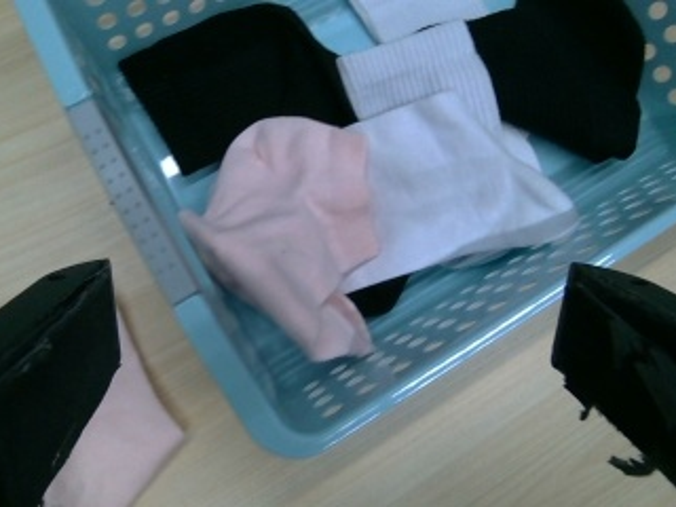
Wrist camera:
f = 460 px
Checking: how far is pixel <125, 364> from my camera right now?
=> Approximately 0.220 meters
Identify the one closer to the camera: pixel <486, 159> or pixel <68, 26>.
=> Pixel <68, 26>
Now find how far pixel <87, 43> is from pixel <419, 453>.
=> Approximately 0.260 meters
